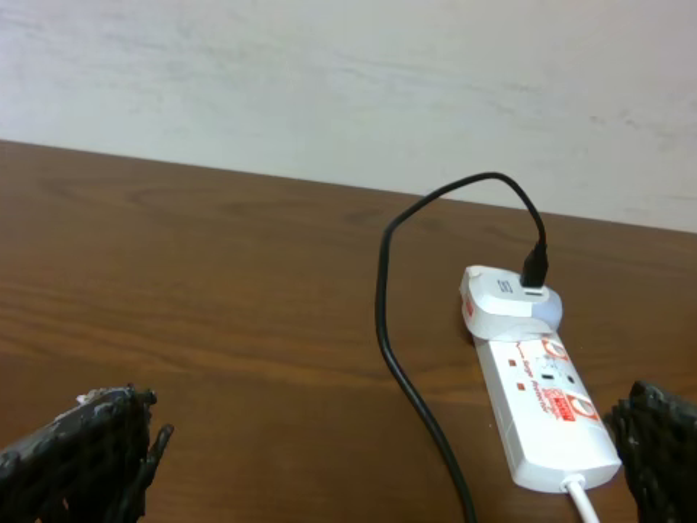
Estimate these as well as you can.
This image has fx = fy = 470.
Work out how far the spot at pixel (x=369, y=355) is from the camera's viewpoint. Measure in m.

In this image, the depth of the spot at pixel (x=369, y=355) is roughly 0.347 m.

How far does the spot at pixel (x=337, y=90) lie from the point of view of this shot in m?

Along the camera's viewing axis, the spot at pixel (x=337, y=90) is 0.559 m out.

The spot at pixel (x=5, y=321) from the spot at pixel (x=612, y=265), distance in m?

Measured in 3D, the distance from the spot at pixel (x=5, y=321) to the spot at pixel (x=612, y=265) is 0.560 m.

Seen from the camera, which is farther off, the spot at pixel (x=612, y=265) or the spot at pixel (x=696, y=439)?

In this photo, of the spot at pixel (x=612, y=265) and the spot at pixel (x=696, y=439), the more distant one is the spot at pixel (x=612, y=265).

How far into the scene is the spot at pixel (x=160, y=488), counting from the camera in m?

Measured from the camera, the spot at pixel (x=160, y=488) is 0.248 m away.

